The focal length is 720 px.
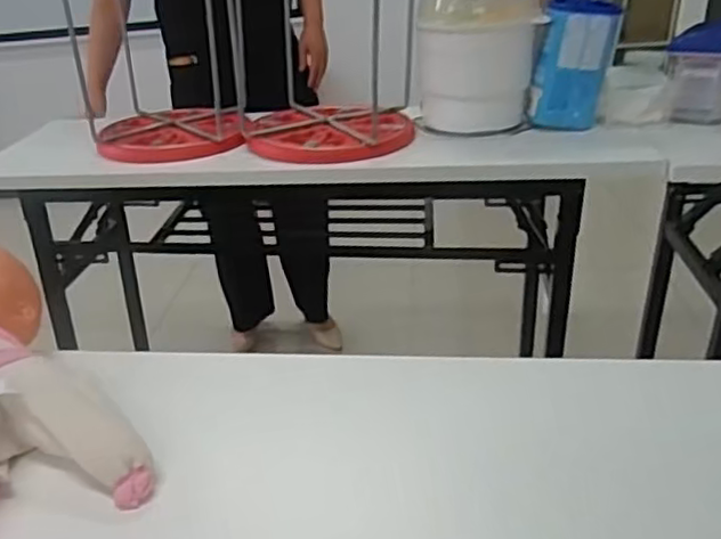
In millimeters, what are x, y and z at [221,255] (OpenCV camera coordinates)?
(-435, -41, 2186)

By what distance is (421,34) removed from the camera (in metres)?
1.408

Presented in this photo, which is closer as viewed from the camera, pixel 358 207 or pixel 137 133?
pixel 137 133

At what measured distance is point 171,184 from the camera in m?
1.350

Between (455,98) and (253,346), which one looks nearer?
(455,98)

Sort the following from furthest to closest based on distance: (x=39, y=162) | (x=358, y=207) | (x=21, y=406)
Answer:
(x=358, y=207)
(x=39, y=162)
(x=21, y=406)

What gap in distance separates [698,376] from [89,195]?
1.158 metres

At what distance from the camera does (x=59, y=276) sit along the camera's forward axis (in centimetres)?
143.8

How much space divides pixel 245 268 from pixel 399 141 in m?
0.982

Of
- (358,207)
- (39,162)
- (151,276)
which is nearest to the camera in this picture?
(39,162)

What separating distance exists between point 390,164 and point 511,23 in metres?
0.323

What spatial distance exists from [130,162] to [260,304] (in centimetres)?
97.7

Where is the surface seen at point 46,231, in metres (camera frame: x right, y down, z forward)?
(-0.628, -0.075, 1.374)

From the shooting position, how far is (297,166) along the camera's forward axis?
1342mm

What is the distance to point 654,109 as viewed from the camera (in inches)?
57.78

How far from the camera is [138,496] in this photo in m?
0.508

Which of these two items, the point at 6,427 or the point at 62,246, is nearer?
the point at 6,427

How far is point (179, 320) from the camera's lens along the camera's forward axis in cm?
274.8

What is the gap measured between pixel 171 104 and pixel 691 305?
1.637 meters

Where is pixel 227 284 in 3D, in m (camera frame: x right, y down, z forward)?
(-0.425, 0.048, 2.224)

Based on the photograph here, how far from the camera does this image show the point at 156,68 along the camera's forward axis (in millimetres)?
1874

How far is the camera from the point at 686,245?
158.6 centimetres

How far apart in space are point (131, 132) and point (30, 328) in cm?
81.2
